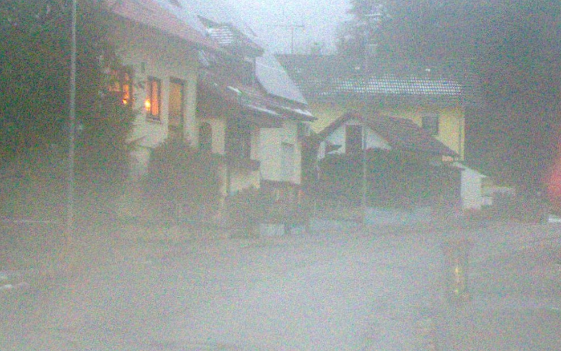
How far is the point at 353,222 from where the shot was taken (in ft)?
232

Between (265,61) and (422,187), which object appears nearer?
(265,61)

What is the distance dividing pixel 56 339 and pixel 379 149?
189 ft

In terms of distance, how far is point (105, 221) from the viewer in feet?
146

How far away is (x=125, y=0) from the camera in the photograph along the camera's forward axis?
46.9m

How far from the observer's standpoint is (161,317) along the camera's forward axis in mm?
22877

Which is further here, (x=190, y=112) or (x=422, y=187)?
(x=422, y=187)

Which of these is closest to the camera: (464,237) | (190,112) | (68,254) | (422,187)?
(464,237)

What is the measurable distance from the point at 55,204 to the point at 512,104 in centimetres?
1768

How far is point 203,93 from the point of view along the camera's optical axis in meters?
62.1

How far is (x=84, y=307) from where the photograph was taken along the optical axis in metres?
24.4

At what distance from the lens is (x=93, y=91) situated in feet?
148

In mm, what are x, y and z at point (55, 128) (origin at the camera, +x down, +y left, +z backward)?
(-1029, 5017, -43429)

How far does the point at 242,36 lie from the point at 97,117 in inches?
977

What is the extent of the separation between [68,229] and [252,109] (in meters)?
21.4

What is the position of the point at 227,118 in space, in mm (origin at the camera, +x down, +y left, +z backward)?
(-1826, 1694, -62981)

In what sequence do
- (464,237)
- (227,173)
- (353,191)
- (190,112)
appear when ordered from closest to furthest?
(464,237) → (227,173) → (190,112) → (353,191)

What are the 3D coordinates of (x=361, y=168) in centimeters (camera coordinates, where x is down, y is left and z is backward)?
(-26, -310, -7449)

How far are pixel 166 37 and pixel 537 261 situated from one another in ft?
42.3

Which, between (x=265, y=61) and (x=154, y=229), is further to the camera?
(x=265, y=61)

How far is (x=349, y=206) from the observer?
244 ft

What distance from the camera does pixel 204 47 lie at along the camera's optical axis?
62.3m

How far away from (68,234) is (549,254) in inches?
748
